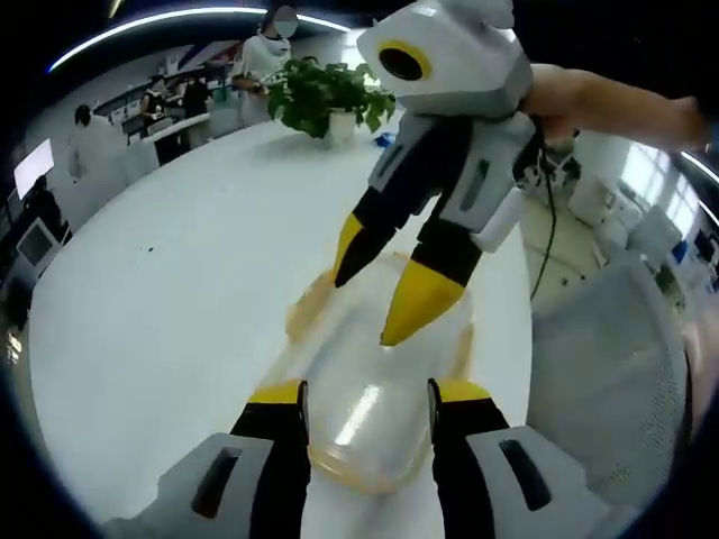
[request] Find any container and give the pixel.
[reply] [365, 416]
